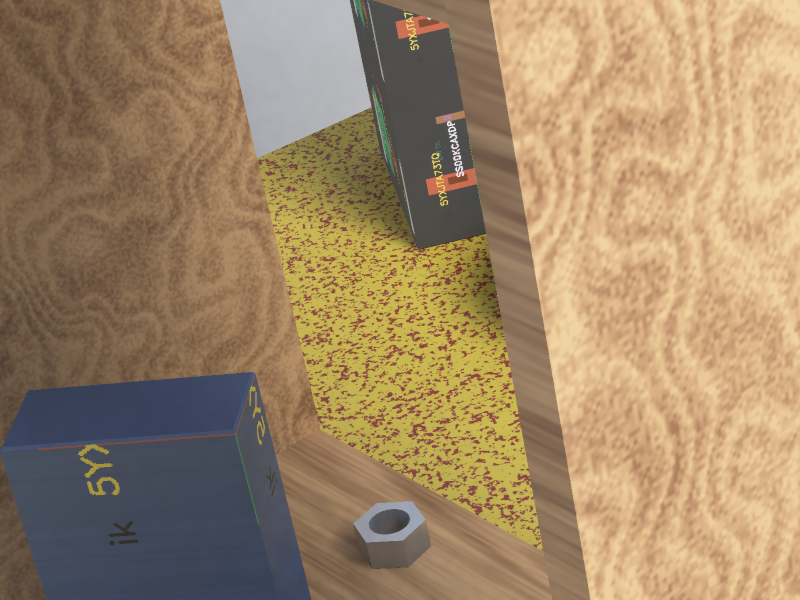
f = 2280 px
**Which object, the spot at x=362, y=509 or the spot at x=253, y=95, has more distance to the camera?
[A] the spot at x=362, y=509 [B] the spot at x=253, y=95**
B

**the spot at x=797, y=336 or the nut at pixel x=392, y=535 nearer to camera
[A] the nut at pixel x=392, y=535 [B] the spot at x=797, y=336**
B

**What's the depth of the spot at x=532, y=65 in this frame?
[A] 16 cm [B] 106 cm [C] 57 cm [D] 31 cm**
D

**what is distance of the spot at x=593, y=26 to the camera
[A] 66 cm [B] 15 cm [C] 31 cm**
C

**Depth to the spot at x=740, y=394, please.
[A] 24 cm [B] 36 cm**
B

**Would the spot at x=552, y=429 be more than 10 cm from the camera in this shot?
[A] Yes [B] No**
A

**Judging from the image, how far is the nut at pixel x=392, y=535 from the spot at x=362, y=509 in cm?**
3 cm

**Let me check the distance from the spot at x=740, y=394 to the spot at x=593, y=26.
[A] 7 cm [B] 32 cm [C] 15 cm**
A

